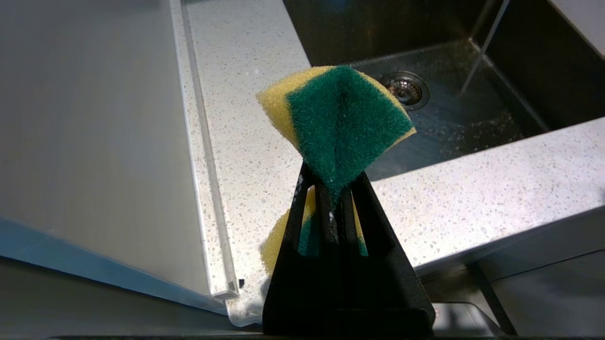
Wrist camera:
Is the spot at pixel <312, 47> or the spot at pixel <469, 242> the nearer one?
The spot at pixel <469, 242>.
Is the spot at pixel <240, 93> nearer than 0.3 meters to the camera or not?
No.
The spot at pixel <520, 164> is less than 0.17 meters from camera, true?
No.
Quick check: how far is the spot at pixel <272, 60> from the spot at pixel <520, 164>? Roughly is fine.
About 0.33 meters.
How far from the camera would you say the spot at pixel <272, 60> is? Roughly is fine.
About 0.42 meters.
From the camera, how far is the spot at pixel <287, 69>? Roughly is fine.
About 0.41 meters.
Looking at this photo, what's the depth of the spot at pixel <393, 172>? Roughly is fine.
About 0.61 meters.
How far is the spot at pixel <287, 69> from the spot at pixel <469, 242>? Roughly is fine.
About 0.30 meters.
